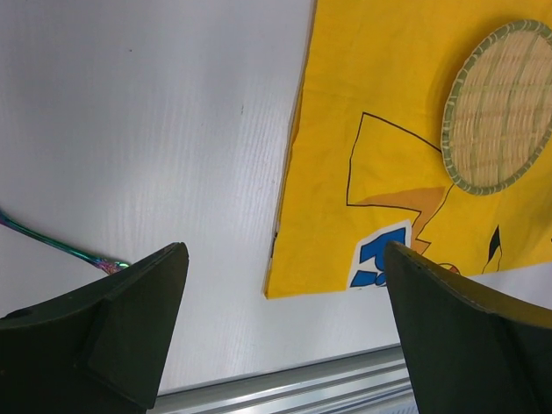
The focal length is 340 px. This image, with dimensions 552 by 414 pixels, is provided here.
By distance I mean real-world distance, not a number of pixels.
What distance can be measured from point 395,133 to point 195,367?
30.1 cm

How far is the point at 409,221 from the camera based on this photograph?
1.246 ft

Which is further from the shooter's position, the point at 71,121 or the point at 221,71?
the point at 221,71

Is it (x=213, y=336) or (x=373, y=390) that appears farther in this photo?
(x=373, y=390)

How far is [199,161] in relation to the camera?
0.268m

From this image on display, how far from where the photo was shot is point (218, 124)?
263 millimetres

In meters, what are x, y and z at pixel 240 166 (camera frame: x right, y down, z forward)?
(-0.029, -0.034, 0.282)

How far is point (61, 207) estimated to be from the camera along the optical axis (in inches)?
9.51

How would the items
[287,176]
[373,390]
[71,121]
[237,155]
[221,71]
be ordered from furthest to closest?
[373,390], [287,176], [237,155], [221,71], [71,121]

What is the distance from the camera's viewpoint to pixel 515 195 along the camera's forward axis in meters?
0.439

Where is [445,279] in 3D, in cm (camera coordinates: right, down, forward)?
(4.9, 2.1, 9.7)

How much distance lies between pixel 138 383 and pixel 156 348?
1.4 centimetres

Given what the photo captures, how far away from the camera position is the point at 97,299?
0.281ft

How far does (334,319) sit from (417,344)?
0.297 m

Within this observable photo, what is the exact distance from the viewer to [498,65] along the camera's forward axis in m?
0.338

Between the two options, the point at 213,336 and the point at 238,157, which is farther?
the point at 213,336

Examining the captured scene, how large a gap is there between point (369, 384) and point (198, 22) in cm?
47.6

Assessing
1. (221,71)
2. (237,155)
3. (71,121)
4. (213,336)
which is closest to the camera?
(71,121)

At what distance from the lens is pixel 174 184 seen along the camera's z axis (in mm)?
267

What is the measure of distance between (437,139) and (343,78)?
134mm

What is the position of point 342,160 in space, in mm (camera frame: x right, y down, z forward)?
(62, -43, 316)

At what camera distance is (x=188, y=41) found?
0.235 meters

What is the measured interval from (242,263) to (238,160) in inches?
3.84
